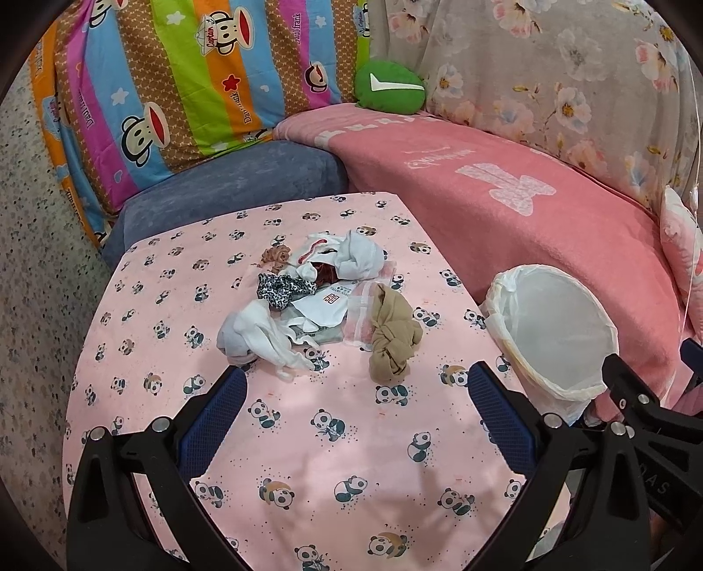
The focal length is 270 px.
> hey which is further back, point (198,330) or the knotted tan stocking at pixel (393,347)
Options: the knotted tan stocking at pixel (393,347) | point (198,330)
point (198,330)
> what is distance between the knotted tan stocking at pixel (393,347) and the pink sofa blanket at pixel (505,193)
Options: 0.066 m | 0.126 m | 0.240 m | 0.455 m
0.455 m
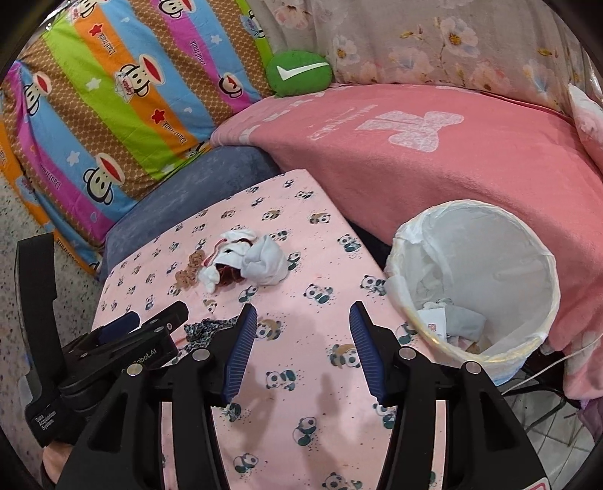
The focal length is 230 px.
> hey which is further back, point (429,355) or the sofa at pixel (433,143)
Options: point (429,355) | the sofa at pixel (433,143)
the sofa at pixel (433,143)
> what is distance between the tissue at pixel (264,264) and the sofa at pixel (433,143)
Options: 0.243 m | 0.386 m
0.386 m
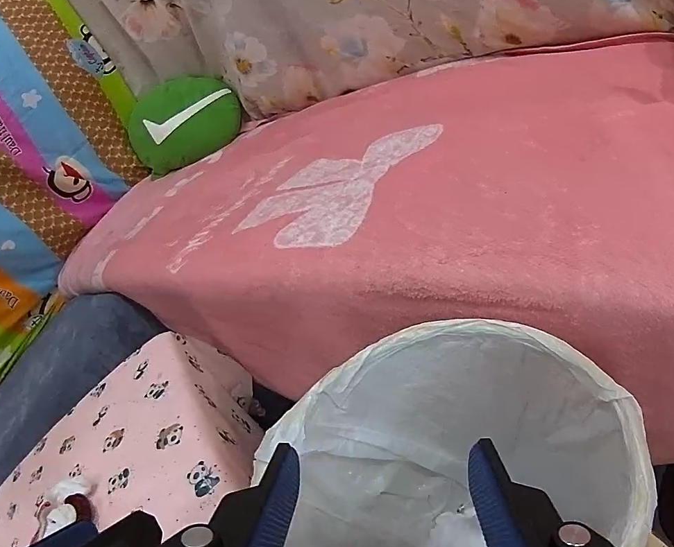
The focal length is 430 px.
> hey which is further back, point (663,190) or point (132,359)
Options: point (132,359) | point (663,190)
point (132,359)
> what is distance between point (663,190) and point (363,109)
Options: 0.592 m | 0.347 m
0.592 m
